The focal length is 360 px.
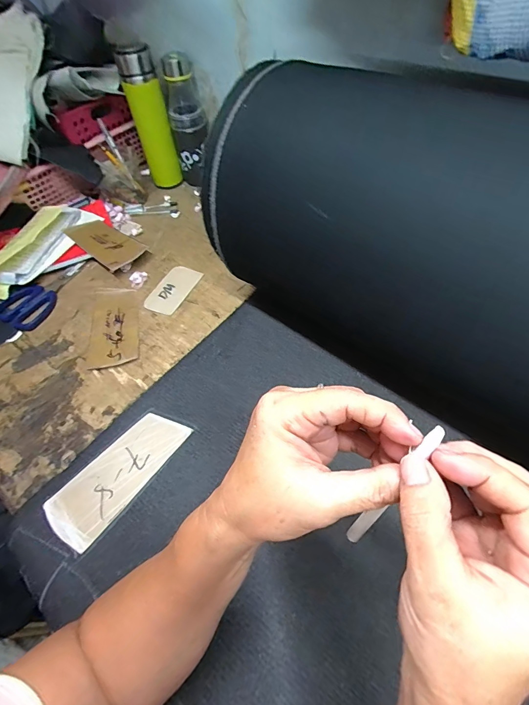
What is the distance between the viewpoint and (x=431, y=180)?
44.5cm

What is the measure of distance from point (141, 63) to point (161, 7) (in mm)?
91

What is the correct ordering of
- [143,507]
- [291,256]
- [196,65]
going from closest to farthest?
[143,507]
[291,256]
[196,65]

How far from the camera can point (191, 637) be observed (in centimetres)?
23.9

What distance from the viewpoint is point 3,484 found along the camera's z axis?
1.356ft

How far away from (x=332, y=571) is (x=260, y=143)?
0.428 metres

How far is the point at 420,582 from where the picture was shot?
144 mm

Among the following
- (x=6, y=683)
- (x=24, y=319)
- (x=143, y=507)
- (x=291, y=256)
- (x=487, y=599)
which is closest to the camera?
(x=487, y=599)

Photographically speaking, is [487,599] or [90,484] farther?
[90,484]

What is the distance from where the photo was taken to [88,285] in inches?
23.97

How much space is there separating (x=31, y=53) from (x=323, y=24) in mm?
475

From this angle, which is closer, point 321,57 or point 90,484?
point 90,484

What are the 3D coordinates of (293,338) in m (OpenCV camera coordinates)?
(0.040, -0.020, 0.503)

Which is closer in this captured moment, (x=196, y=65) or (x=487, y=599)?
(x=487, y=599)

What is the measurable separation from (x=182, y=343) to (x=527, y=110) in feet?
1.636

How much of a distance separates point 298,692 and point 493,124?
0.590m

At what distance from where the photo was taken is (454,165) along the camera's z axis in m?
0.439

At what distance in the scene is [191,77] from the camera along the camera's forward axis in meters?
0.625

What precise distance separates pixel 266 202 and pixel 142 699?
45.5 cm

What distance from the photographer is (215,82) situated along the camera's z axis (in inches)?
24.86

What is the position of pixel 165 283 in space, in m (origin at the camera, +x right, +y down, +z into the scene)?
(-0.163, -0.112, 0.586)

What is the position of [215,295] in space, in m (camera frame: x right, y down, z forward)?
(-0.078, -0.091, 0.567)

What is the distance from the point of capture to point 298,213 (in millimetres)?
441
